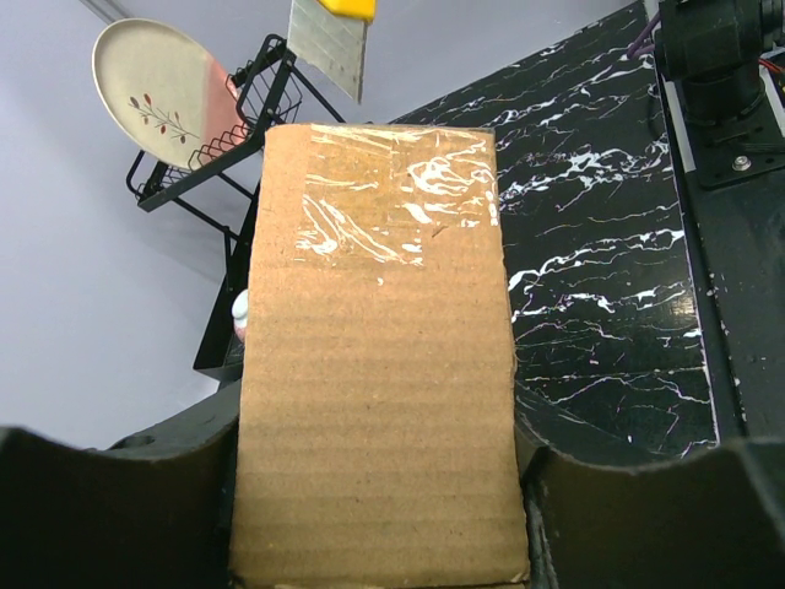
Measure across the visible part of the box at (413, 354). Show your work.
Physical size: about 4.9 cm
Endpoints: (245, 356), (513, 354)
Apparent size = sqrt((513 - 245)^2 + (356 - 354)^2) = 268 px
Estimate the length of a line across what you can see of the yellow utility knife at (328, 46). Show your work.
Physical size: about 1.8 cm
Endpoints: (287, 41), (365, 51)
Apparent size = sqrt((365 - 287)^2 + (51 - 41)^2) = 79 px
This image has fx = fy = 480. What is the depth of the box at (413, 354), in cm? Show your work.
Depth = focal length * physical size / apparent size = 480 * 4.9 / 268 = 8.8 cm
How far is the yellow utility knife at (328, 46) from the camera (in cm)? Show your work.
Depth = focal length * physical size / apparent size = 480 * 1.8 / 79 = 10.9 cm
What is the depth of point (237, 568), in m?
0.075
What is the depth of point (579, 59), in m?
0.657
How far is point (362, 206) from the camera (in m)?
0.097
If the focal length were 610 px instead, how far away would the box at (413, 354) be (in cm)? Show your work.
Depth = focal length * physical size / apparent size = 610 * 4.9 / 268 = 11.2 cm
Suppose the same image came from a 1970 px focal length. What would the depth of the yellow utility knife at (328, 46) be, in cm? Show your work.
Depth = focal length * physical size / apparent size = 1970 * 1.8 / 79 = 44.9 cm
